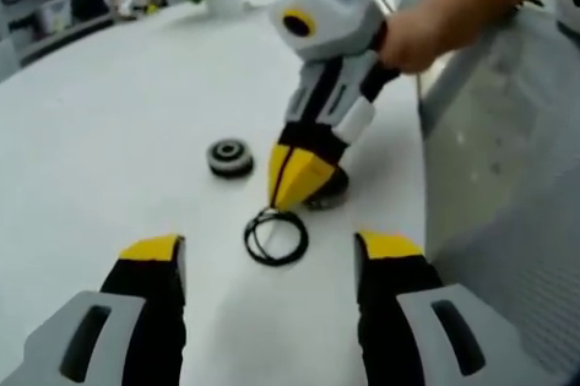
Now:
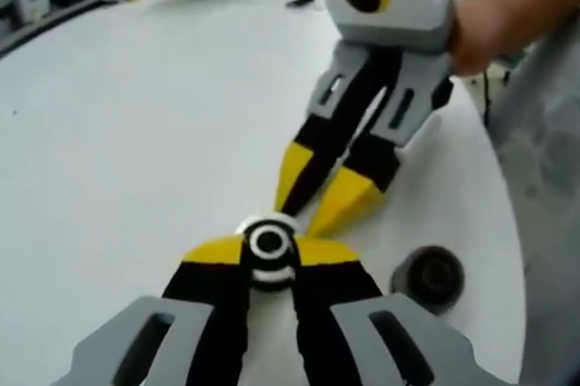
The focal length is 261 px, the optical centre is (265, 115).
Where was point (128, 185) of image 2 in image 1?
[152, 135]
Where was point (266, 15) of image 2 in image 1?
[262, 32]
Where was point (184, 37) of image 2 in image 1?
[195, 50]
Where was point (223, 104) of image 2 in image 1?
[218, 93]
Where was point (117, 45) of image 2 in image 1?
[142, 55]
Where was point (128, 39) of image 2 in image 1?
[150, 51]
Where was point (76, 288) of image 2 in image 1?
[112, 187]
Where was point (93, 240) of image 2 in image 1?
[127, 162]
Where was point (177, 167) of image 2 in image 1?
[184, 125]
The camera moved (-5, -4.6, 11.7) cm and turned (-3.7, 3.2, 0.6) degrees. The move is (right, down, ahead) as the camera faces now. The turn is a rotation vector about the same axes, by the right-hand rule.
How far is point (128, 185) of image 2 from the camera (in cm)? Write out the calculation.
In image 1: (152, 135)
Lens distortion: too large to triangulate
Depth by eye: about 17.1 cm
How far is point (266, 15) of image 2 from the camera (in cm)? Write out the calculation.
In image 1: (262, 32)
Lens distortion: small
With the camera's turn undone = (262, 32) rotated by (3.7, -3.2, -0.6) degrees = (246, 13)
Shift in x = 246 - 266 = -20 px
Pixels from centre = 246 - 265 = -19 px
Depth = (focal length * move right - pixels from centre * move ahead) / shift = (261 * (-5) - (-19) * 11.7) / (-20) = (-1305 - (-222.3)) / (-20) = -1082.7 / (-20) = 54.1 cm
